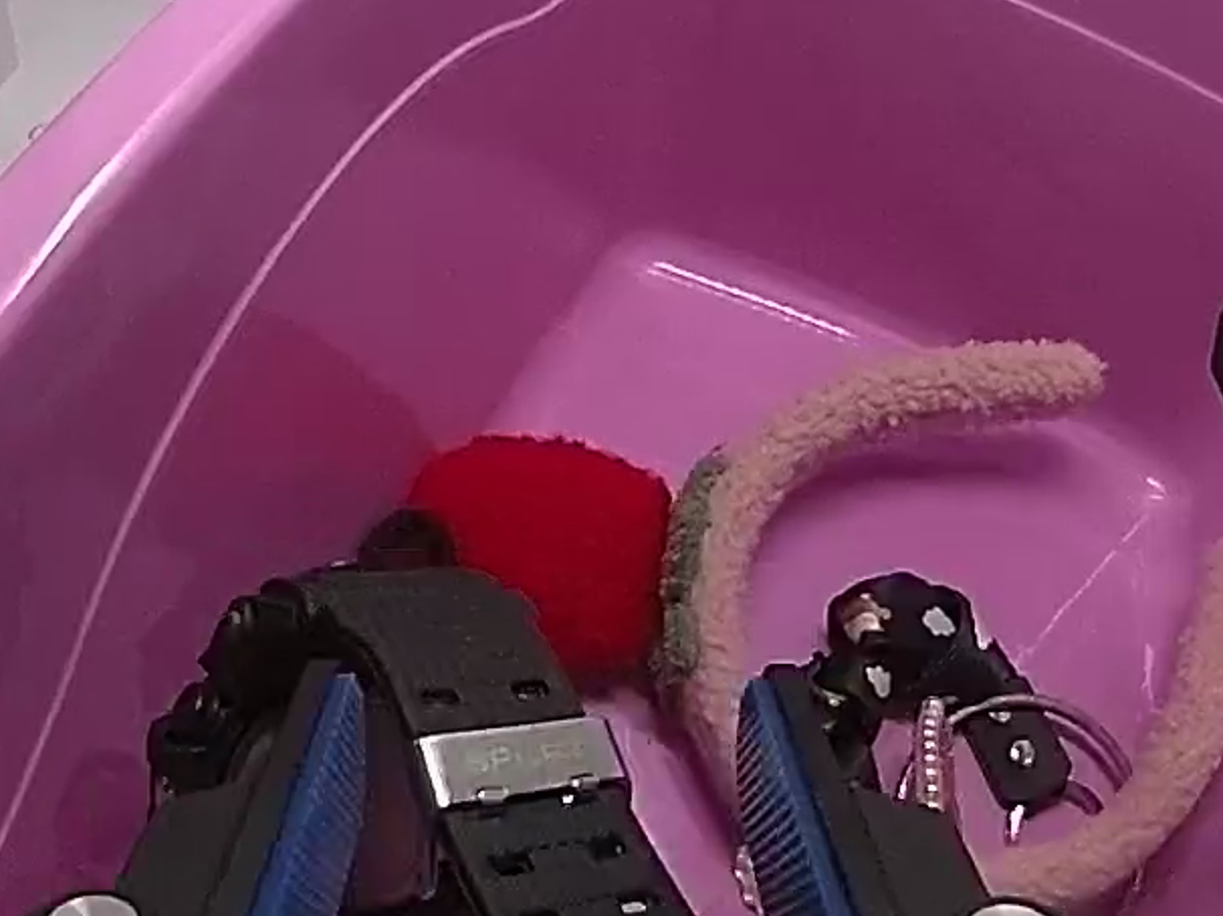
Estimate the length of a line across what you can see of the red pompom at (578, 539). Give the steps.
Real size ~ 6.1 cm
Opposite edges: (473, 438), (663, 622)
Size in pixels = sqrt((663 - 473)**2 + (622 - 438)**2) = 264 px
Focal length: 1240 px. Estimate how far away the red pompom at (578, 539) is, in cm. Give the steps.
Depth = focal length * real size / size in pixels = 1240 * 6.1 / 264 = 28.7 cm
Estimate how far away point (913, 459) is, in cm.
34.5
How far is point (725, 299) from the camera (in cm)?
36.9
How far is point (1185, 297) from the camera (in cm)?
31.1
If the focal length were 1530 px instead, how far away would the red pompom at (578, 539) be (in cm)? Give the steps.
Depth = focal length * real size / size in pixels = 1530 * 6.1 / 264 = 35.4 cm
